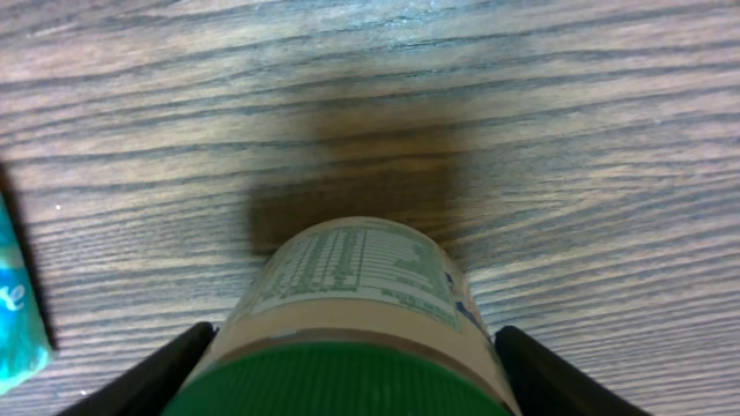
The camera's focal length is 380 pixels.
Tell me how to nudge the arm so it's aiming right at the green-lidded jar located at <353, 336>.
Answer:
left: 0.002 meters; up: 0.025 meters
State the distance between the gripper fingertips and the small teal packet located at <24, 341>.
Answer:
about 0.112 meters
